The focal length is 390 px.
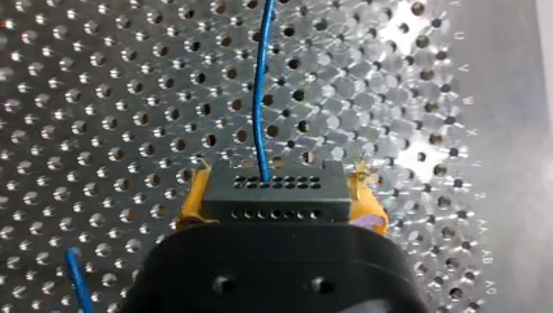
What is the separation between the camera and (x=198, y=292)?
69 mm

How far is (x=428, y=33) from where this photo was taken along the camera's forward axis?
0.244 metres

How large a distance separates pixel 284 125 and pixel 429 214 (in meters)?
0.109

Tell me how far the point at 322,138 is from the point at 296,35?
2.62 inches

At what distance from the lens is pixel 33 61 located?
248mm

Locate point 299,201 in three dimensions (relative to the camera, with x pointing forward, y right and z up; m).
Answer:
(0.109, 0.007, -0.011)

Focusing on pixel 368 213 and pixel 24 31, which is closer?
pixel 368 213

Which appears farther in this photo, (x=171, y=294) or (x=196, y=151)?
(x=196, y=151)

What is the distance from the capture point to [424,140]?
0.248 meters

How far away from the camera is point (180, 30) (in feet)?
0.806

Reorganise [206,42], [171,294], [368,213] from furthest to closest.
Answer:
1. [206,42]
2. [368,213]
3. [171,294]

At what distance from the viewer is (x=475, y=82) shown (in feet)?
0.805

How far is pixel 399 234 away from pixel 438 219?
0.026m

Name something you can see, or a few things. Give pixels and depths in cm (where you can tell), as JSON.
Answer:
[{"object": "black connector", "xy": [274, 196], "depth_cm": 11.2}, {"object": "blue cable", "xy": [261, 84]}]

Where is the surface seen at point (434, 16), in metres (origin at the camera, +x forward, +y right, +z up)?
(0.243, 0.099, 0.090)

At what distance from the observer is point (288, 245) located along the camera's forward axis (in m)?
0.079

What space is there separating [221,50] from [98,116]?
89mm

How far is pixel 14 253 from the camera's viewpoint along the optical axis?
0.256 meters
